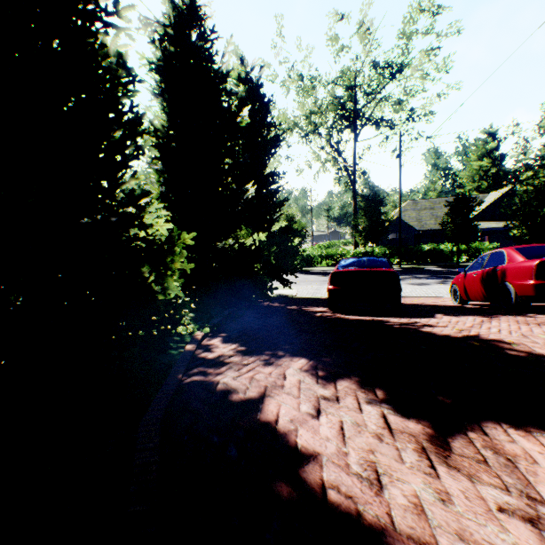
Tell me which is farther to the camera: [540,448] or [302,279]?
[302,279]

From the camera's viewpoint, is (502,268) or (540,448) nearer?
(540,448)

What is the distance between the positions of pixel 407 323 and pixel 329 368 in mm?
3124

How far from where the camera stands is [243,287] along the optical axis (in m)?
10.0

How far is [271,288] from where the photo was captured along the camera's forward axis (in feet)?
33.7

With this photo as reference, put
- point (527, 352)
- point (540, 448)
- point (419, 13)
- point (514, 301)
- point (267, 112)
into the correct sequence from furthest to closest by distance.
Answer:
point (419, 13), point (267, 112), point (514, 301), point (527, 352), point (540, 448)

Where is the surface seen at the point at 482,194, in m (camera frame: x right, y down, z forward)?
(28.65, -10.54, 39.28)

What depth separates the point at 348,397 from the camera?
9.67 feet

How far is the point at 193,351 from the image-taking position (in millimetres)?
4616

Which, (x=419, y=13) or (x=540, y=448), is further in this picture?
(x=419, y=13)

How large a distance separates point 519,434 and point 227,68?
11415 millimetres

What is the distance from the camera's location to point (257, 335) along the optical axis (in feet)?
18.7

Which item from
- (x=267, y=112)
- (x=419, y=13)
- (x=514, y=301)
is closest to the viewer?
(x=514, y=301)

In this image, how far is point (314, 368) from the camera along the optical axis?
3.63 metres

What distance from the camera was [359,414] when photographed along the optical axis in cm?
265

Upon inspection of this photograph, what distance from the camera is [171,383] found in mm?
3401

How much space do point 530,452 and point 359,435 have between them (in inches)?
47.3

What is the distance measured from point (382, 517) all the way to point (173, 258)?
466 cm

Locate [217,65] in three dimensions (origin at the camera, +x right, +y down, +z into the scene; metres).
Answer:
(-1.88, -6.96, 9.62)

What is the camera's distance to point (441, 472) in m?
1.97

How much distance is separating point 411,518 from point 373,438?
2.24ft

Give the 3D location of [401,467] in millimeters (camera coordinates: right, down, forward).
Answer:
(921, 1397, 2026)

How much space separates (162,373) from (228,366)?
2.87 ft
